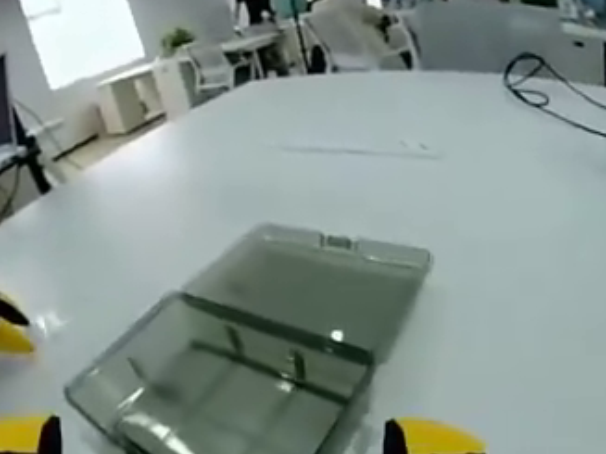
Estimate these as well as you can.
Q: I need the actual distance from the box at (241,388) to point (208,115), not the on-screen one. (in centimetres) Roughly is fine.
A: 87 cm.
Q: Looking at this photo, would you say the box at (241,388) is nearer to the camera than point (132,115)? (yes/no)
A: Yes.
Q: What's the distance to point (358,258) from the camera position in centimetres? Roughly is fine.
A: 31 cm.
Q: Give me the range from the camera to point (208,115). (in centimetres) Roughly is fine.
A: 99 cm.
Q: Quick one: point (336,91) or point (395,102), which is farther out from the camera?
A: Point (336,91).
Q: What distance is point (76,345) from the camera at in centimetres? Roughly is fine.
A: 30 cm.
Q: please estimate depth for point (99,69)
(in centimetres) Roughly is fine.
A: 446 cm.
